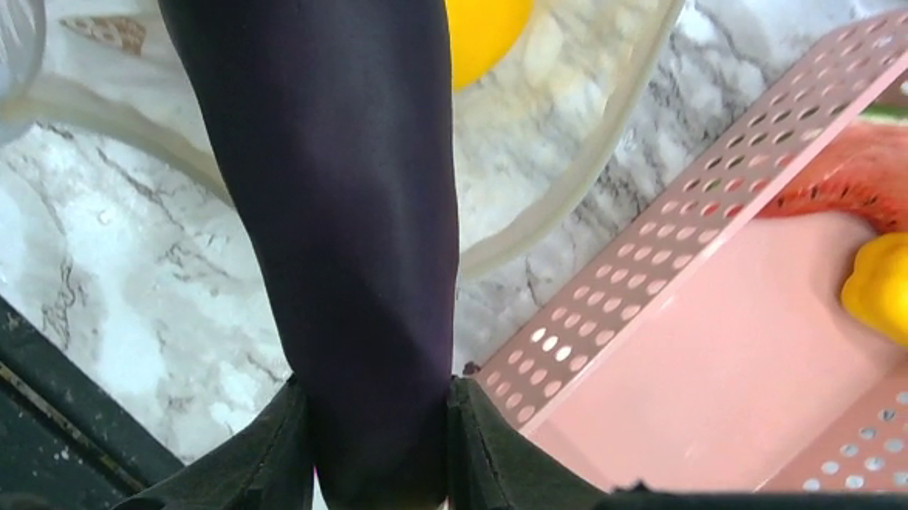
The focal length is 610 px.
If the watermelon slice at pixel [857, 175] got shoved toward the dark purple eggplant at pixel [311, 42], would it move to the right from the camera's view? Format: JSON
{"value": "no"}

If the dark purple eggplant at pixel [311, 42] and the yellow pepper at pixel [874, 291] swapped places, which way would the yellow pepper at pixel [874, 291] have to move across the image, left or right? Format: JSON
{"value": "left"}

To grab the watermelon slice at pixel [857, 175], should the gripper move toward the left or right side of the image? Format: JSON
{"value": "right"}

